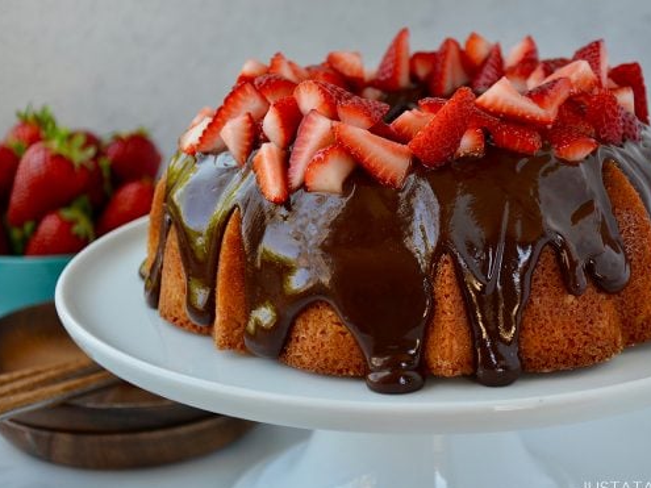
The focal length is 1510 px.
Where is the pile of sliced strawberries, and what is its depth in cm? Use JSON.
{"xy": [428, 132], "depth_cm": 60.6}
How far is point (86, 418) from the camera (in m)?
0.71
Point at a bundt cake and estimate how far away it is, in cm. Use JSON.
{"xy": [426, 215], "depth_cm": 60.5}
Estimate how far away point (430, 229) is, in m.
0.60
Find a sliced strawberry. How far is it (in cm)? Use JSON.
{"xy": [445, 130], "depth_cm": 60.6}
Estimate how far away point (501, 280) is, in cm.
60.4
